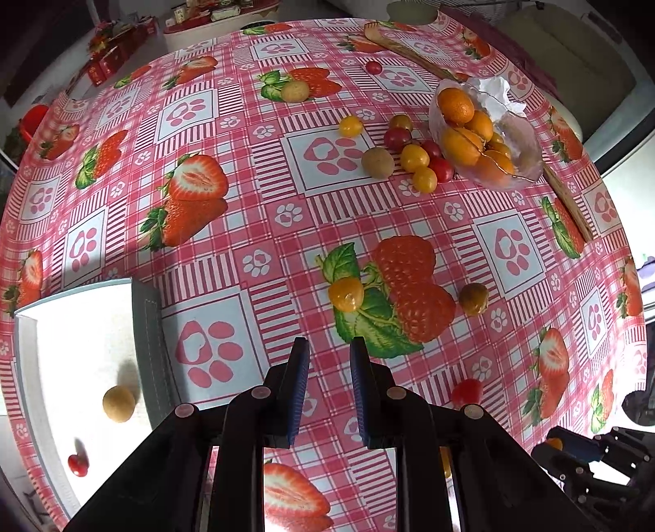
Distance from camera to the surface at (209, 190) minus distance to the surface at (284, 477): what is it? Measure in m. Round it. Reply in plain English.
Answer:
The difference in camera distance, the surface at (209, 190) minus the surface at (284, 477), is 0.05 m.
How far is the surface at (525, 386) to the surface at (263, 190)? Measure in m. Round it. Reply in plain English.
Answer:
The distance of the surface at (525, 386) from the surface at (263, 190) is about 0.27 m.
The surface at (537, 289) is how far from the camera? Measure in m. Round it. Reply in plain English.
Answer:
The surface at (537, 289) sits 0.17 m from the camera.
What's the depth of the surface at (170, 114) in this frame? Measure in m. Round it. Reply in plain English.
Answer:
The camera sees the surface at (170, 114) at a depth of 0.19 m.
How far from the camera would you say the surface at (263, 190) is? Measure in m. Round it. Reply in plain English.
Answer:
The distance between the lens and the surface at (263, 190) is 0.18 m.
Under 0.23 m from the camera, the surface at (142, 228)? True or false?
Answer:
True.
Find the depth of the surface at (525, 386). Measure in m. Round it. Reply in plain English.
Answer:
From the lens, the surface at (525, 386) is about 0.15 m away.
